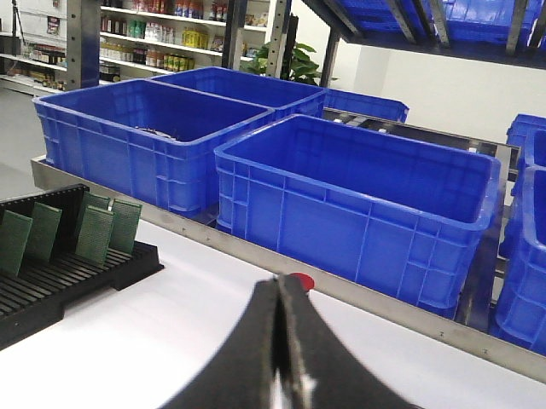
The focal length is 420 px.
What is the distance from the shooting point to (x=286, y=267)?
2.277 ft

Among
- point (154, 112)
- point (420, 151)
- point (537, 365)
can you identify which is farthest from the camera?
point (154, 112)

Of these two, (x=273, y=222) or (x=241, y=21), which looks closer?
(x=273, y=222)

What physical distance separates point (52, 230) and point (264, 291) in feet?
1.880

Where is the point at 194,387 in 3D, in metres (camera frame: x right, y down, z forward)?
(-0.012, 0.031, 0.068)

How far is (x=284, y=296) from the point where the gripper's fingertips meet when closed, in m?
0.018

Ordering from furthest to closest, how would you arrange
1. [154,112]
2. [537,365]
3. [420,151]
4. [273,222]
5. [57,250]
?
[154,112] → [420,151] → [273,222] → [57,250] → [537,365]

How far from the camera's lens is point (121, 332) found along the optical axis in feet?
1.691

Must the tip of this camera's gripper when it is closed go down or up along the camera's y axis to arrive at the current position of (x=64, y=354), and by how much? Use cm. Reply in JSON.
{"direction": "down", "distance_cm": 14.5}

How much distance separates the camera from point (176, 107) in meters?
1.104

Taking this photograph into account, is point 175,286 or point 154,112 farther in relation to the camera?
point 154,112

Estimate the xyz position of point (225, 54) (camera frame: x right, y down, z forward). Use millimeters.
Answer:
(-169, -531, 1589)

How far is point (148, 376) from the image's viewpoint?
0.457m

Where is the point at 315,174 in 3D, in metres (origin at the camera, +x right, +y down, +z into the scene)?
(0.102, -0.047, 0.955)

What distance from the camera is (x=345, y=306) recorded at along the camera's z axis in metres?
0.642

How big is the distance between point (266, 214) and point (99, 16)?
0.699 meters

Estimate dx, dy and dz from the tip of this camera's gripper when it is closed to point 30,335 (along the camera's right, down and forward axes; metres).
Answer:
(-0.278, 0.129, 0.368)

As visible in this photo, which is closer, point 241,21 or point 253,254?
point 253,254

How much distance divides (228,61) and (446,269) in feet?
4.102

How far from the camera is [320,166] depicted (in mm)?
944

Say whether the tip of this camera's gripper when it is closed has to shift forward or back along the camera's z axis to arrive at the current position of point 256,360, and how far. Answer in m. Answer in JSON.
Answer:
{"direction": "back", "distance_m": 0.042}

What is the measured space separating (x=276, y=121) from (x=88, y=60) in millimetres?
507

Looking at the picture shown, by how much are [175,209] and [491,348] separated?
557mm

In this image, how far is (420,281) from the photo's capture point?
1.959 ft

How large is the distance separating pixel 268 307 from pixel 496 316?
0.597 m

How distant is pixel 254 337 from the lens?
0.082m

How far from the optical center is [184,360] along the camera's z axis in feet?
1.601
